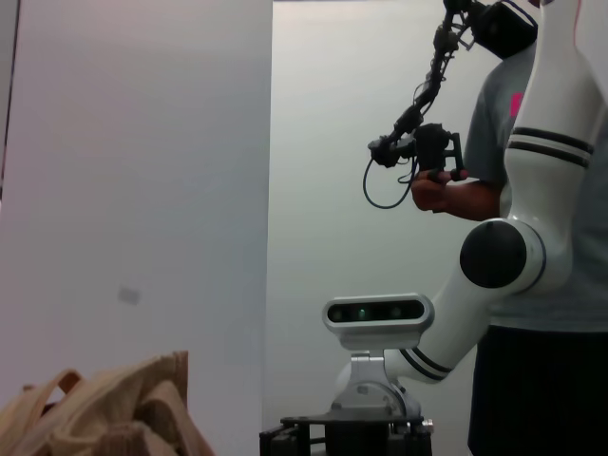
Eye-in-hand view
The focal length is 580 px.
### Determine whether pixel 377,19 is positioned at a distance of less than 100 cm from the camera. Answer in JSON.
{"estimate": false}

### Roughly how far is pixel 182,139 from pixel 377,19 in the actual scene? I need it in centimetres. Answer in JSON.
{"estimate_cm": 178.4}

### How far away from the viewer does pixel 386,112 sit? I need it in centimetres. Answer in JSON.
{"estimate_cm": 239.1}

